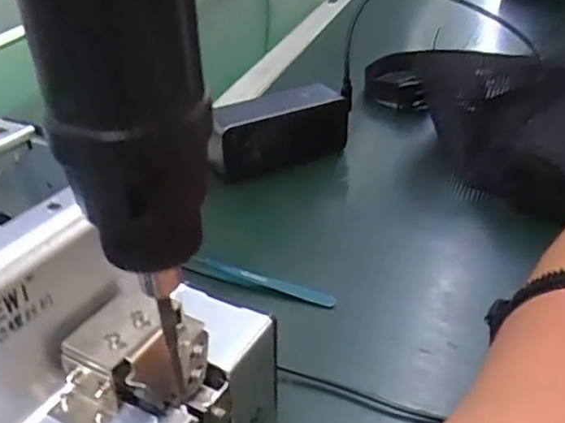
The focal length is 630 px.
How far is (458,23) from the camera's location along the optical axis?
0.722 m

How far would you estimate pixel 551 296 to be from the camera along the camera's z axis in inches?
10.74

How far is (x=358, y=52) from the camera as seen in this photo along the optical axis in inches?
27.44

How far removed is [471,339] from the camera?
39.0 centimetres

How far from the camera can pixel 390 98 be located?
2.233ft

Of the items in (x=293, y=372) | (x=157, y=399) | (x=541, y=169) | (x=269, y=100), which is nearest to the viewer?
(x=157, y=399)

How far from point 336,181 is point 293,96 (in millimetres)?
88

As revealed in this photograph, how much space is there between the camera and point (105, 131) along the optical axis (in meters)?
0.113

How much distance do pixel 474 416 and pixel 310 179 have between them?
38.0cm

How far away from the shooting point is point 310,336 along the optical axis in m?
0.395

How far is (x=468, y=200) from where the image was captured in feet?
1.789

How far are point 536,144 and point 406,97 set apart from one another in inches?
8.22

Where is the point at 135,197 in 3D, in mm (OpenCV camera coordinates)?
(-29, -3, 124)

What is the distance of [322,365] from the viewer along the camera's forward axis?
0.375 meters

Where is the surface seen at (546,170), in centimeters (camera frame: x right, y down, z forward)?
(20.4, -3.2, 50.1)

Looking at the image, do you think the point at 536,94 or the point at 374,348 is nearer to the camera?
the point at 374,348

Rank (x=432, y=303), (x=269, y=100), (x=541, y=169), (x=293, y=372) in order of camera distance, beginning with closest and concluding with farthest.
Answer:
(x=293, y=372)
(x=432, y=303)
(x=541, y=169)
(x=269, y=100)

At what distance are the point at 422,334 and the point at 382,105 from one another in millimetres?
336

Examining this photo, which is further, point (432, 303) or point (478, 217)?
point (478, 217)

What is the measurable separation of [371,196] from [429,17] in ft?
0.766

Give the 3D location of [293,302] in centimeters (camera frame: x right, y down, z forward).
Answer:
(0.7, 6.1, 42.6)

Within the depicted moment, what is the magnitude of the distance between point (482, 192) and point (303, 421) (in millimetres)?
277

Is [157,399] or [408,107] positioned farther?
[408,107]
